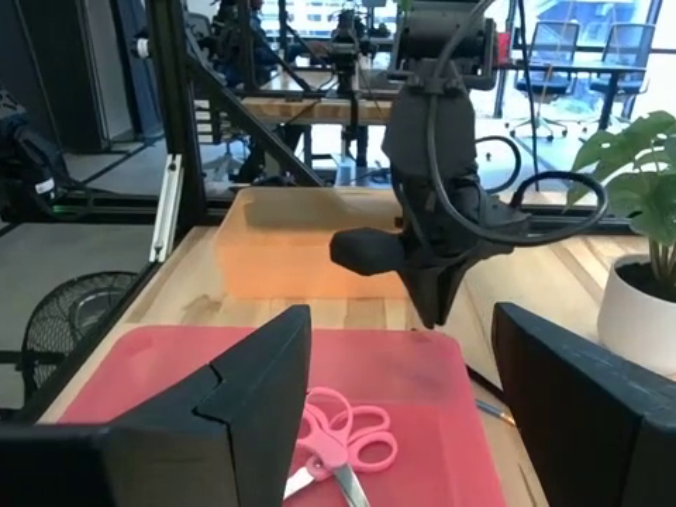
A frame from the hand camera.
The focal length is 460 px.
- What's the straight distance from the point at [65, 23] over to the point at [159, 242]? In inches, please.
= 141.7
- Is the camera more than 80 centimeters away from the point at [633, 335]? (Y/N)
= N
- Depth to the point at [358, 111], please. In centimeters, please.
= 156.0
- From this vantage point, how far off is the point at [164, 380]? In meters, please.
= 0.375
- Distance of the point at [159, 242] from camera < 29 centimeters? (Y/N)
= N
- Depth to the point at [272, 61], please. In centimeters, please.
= 184.1
